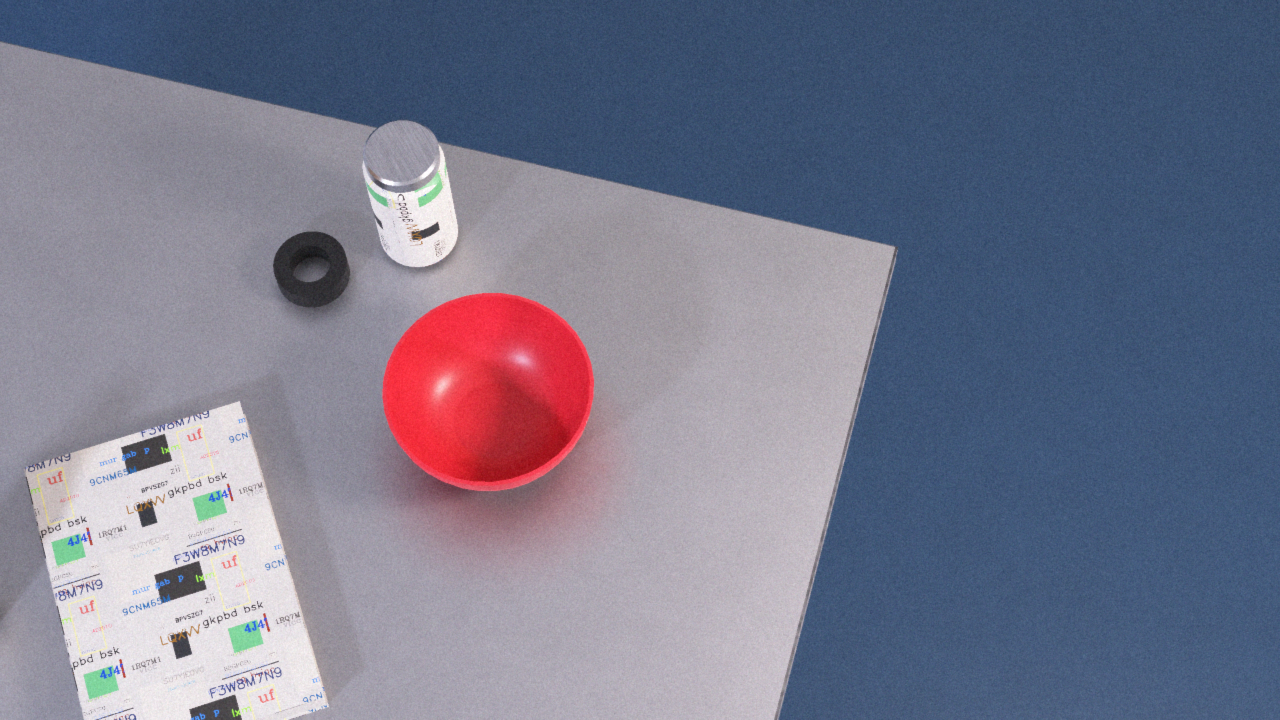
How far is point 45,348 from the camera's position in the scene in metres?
1.841

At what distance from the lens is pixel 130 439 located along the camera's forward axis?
1.780 m

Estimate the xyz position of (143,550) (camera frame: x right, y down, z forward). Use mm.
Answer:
(-367, 141, 1742)

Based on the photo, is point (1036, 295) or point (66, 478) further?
point (1036, 295)

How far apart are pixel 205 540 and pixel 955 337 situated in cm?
128.3

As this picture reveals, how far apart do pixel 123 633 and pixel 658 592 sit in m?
0.392

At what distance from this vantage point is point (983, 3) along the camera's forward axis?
3007mm

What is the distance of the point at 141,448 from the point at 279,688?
22.2 cm

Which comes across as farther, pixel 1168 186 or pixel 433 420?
pixel 1168 186

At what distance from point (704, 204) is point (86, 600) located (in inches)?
22.40

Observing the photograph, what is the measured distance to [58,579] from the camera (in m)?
1.733

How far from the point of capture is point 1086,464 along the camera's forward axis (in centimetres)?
273.6

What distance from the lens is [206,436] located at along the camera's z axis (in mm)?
1780

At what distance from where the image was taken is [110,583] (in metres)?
1.731

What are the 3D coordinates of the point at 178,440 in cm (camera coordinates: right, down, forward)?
(-34.8, 6.1, 177.9)

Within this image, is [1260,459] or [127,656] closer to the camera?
[127,656]

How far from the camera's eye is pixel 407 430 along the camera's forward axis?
1.768 metres
